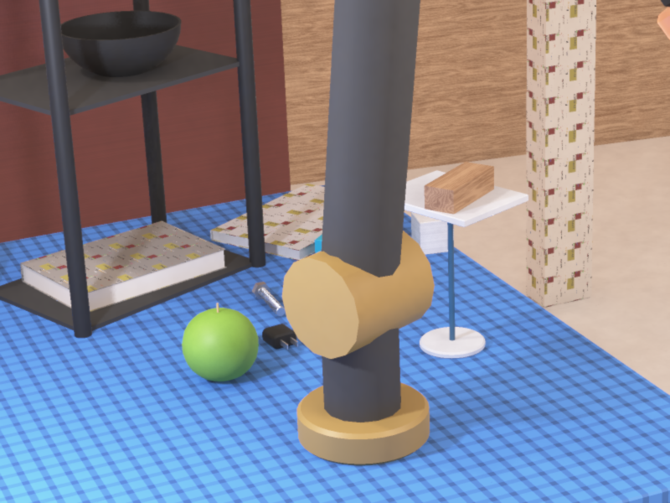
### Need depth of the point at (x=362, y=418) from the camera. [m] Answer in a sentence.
Seen from the camera, the point at (x=362, y=418) lies at a depth of 1.65 meters.

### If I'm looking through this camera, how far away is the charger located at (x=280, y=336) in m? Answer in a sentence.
The charger located at (x=280, y=336) appears at a camera distance of 1.90 meters.

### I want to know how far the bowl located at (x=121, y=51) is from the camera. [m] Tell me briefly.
The depth at the bowl located at (x=121, y=51) is 1.96 meters.

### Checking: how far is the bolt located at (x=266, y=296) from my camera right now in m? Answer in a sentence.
The bolt located at (x=266, y=296) lies at roughly 2.02 meters from the camera.

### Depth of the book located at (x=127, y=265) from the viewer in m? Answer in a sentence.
The camera sees the book located at (x=127, y=265) at a depth of 2.09 meters.

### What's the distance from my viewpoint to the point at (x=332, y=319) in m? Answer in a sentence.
The distance from the camera to the point at (x=332, y=319) is 1.60 meters.

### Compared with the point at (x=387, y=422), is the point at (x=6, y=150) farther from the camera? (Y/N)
Y

